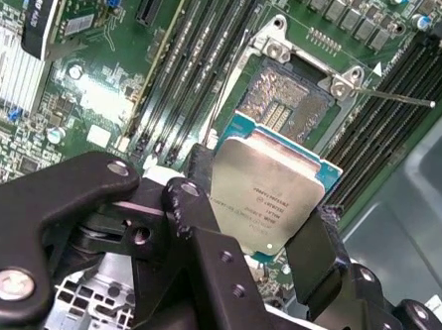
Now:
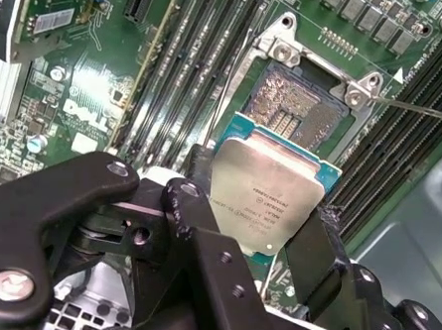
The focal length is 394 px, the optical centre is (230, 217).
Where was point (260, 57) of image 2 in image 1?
[255, 55]
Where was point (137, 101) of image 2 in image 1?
[147, 95]
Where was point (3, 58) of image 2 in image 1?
[38, 57]
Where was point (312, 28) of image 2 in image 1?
[300, 28]
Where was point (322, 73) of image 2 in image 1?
[310, 68]
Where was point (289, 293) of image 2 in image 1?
[285, 271]
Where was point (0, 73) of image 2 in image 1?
[25, 72]
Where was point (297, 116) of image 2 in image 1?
[289, 106]
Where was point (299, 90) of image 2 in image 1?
[290, 83]
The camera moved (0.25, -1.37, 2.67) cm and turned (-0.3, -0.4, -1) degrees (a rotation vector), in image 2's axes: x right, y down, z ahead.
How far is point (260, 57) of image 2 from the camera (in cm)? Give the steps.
In image 1: (255, 55)
Lens distortion: small
With the camera's turn undone = (255, 55) rotated by (0.3, 0.4, 1) degrees = (261, 53)
Shift in y = 53 - 57 = -4 px, too small to triangulate
Depth ≈ 20.4 cm
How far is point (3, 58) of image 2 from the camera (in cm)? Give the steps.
In image 1: (38, 57)
Lens distortion: small
With the camera's turn undone = (38, 57) rotated by (0.3, 0.4, 1) degrees = (44, 52)
Shift in x = 44 - 3 = 41 px
Pixels from centre = 44 - 230 = -186 px
Depth = (focal length * move right - pixels from centre * move ahead) / shift = (394 * 0.25 - (-186) * 2.67) / 41 = (98.5 - (-496.62)) / 41 = 595.12 / 41 = 14.5 cm
